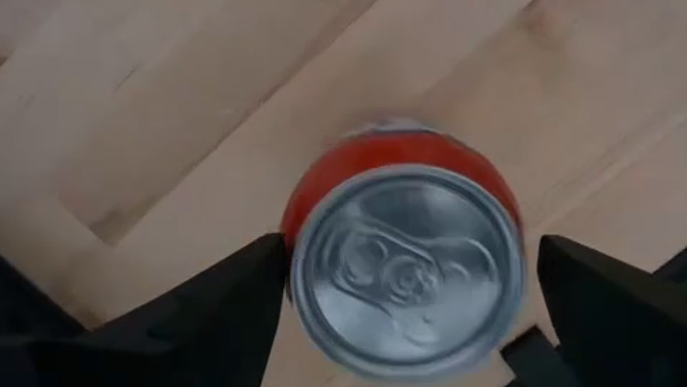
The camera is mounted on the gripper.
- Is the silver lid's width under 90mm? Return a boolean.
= true
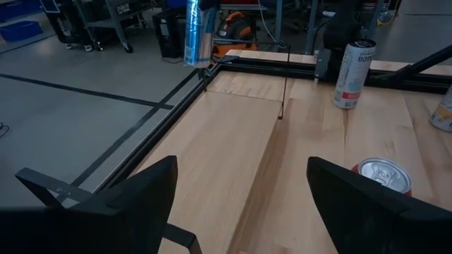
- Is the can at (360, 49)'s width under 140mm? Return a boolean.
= true
